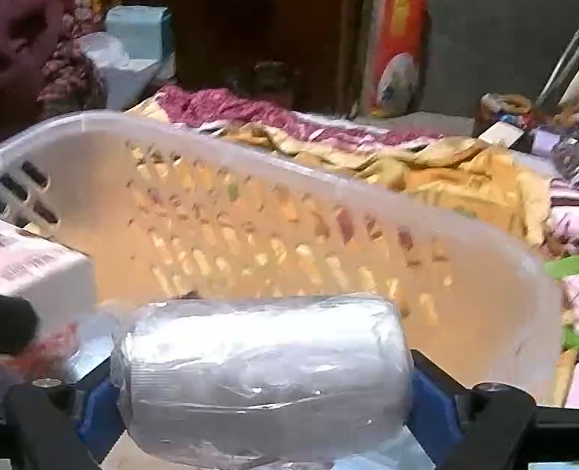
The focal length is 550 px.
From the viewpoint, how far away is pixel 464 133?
7.343 feet

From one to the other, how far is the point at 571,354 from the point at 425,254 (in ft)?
1.82

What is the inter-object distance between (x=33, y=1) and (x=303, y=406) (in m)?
1.06

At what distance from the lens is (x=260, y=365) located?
12.1cm

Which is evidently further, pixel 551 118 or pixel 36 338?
pixel 551 118

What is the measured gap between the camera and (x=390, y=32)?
2.26m

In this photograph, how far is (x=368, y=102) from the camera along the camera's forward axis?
2.43m

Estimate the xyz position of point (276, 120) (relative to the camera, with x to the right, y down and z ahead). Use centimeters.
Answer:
(-2.8, -24.9, 118.8)

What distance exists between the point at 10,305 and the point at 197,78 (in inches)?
97.11

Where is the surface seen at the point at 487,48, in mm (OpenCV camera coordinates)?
(903, -843, 2304)

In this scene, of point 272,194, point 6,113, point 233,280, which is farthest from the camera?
point 6,113

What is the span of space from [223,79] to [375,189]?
2.31 m

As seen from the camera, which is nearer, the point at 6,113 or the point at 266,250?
the point at 266,250

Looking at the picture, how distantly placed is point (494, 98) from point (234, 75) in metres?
1.30

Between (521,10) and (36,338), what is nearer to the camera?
(36,338)

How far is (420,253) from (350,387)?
145mm

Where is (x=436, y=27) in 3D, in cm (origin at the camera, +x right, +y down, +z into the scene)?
(67.1, -93.8, 233.1)

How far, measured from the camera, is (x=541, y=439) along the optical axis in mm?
82

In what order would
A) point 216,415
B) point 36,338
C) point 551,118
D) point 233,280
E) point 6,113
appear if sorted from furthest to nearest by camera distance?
point 551,118 > point 6,113 > point 233,280 > point 36,338 > point 216,415

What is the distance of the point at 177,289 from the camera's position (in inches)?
13.32

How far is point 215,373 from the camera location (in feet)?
0.39

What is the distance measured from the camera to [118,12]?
2.30 meters

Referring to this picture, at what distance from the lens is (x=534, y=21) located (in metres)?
2.17
